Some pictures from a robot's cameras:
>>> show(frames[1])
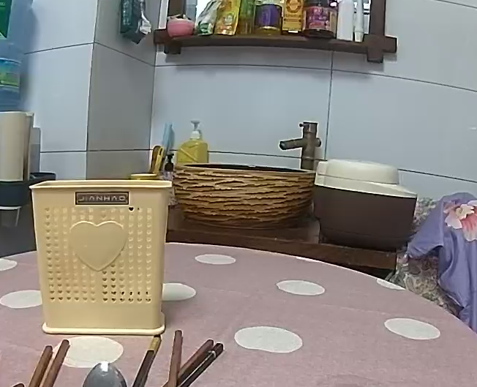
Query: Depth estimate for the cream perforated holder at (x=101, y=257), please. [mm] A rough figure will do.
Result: 433
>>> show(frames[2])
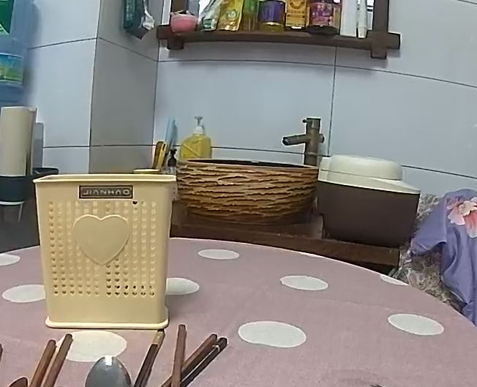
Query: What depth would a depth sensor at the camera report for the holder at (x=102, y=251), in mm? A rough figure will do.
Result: 434
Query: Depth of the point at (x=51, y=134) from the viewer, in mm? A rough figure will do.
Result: 1195
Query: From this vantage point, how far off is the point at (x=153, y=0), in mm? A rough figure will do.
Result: 1423
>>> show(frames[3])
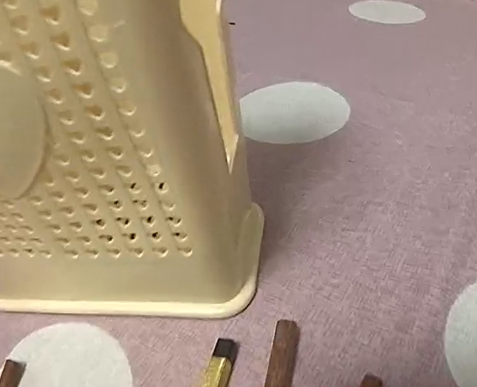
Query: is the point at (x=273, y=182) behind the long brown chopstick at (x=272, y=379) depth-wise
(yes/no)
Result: yes
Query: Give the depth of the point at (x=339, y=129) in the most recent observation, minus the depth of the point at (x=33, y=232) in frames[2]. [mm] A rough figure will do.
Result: -929
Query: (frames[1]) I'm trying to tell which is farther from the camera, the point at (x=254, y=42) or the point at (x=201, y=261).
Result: point at (x=254, y=42)
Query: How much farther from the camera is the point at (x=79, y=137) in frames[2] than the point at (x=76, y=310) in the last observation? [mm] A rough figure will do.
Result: 993
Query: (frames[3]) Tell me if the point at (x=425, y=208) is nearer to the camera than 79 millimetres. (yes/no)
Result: no
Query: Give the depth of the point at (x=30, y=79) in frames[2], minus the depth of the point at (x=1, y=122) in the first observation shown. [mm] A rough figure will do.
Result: 228
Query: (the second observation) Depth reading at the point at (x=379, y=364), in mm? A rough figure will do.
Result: 395
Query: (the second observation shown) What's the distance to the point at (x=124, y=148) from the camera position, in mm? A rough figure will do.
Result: 1355
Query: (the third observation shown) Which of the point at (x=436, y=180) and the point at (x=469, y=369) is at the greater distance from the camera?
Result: point at (x=436, y=180)
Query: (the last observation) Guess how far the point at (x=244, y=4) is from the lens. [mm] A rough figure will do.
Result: 448
